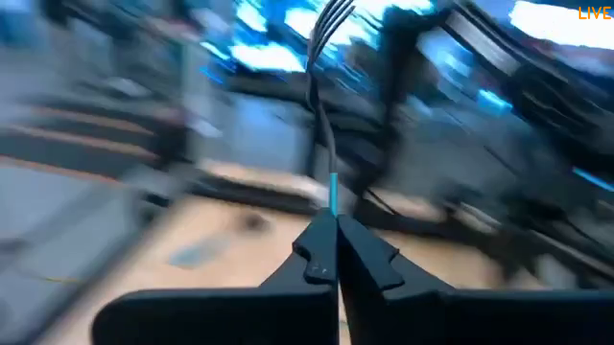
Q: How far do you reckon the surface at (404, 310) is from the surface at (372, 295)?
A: About 1.6 centimetres
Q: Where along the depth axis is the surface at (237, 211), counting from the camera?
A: About 64.4 centimetres
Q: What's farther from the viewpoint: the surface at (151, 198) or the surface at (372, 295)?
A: The surface at (151, 198)
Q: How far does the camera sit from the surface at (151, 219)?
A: About 56.1 centimetres
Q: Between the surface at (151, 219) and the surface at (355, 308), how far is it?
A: About 56.9 centimetres
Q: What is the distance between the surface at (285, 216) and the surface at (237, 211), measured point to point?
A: About 10.0 centimetres
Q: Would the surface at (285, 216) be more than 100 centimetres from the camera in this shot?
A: No
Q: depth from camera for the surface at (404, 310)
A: About 4.9 centimetres
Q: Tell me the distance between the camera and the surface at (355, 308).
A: About 7.8 centimetres
